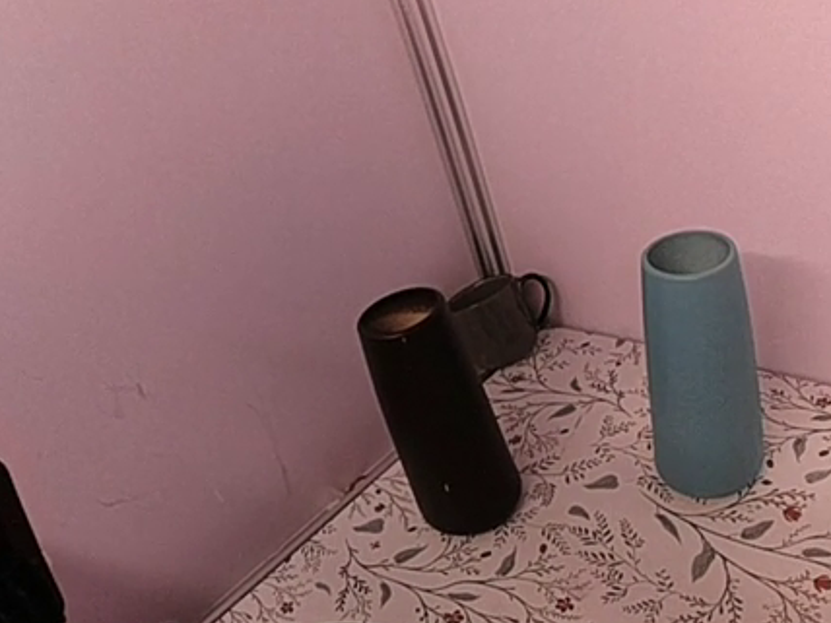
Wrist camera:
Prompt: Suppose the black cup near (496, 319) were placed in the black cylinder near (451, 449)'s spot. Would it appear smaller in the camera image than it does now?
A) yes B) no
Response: B)

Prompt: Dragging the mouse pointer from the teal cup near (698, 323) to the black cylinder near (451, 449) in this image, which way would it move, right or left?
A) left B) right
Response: A)

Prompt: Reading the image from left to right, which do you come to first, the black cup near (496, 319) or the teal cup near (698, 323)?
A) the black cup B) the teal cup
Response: A)

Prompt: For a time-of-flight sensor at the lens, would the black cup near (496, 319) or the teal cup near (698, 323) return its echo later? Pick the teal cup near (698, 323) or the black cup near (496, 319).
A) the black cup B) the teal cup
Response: A)

